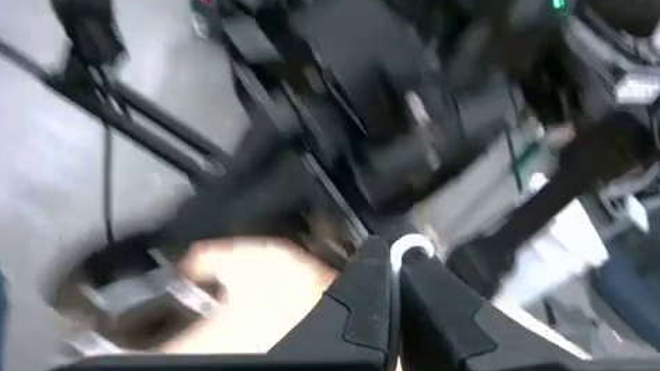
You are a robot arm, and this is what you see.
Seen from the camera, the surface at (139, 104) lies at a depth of 656mm.
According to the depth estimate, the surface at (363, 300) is 74mm from the camera.
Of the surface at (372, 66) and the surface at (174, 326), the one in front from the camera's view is the surface at (372, 66).
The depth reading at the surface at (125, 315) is 201mm.
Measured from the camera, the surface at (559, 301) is 2282mm away.
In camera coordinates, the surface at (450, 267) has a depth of 606mm.
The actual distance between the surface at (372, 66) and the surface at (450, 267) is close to 485mm.
